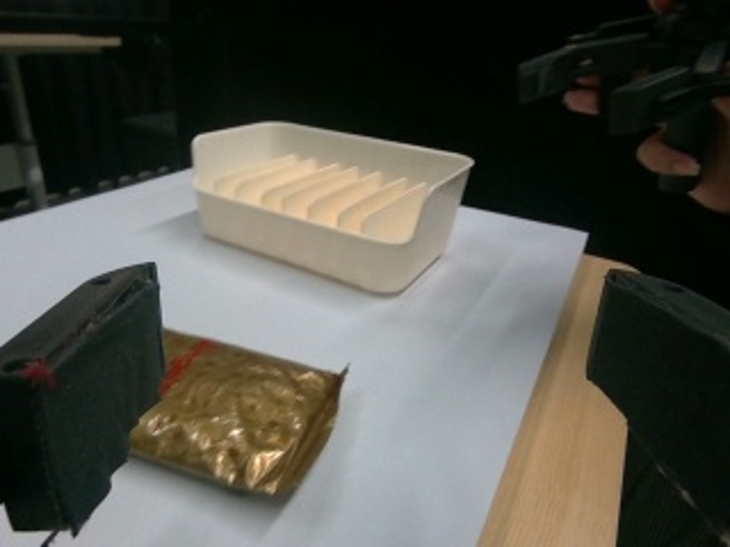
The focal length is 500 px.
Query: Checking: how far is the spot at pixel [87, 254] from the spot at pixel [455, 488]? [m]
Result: 0.360 m.
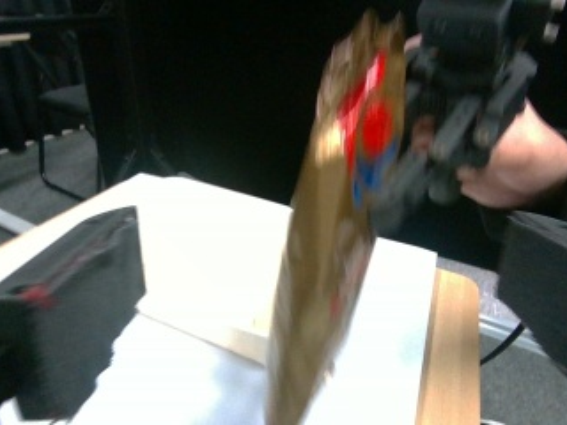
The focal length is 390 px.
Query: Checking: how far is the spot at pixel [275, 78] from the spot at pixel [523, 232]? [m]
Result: 1.084 m.
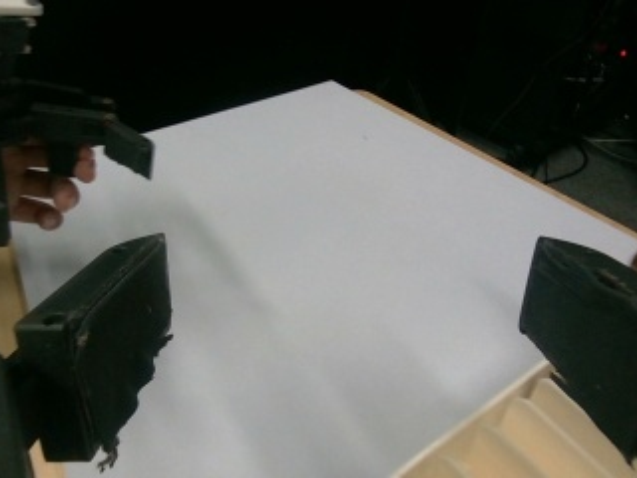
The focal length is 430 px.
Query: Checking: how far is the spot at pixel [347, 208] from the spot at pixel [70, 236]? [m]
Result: 0.283 m.
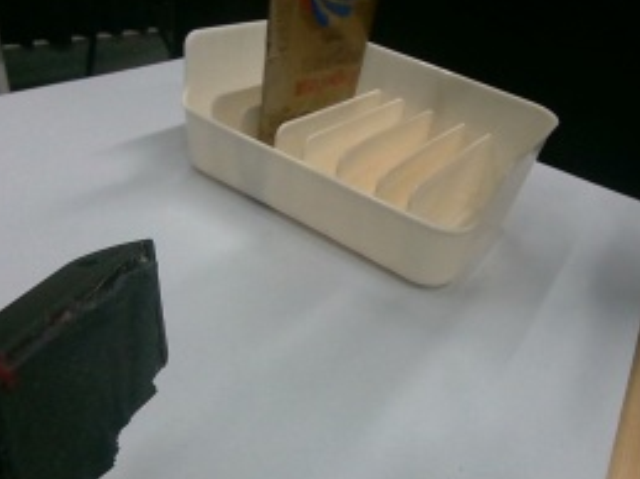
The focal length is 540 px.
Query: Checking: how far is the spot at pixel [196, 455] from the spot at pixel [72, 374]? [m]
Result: 0.169 m.
